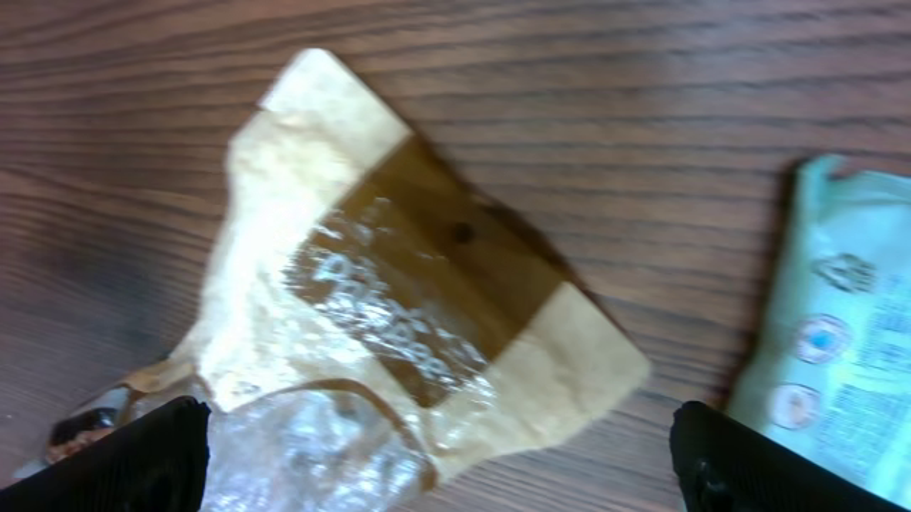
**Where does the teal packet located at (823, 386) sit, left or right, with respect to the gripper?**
Easy: right.

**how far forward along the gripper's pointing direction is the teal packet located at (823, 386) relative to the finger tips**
I'd say 2.0cm.

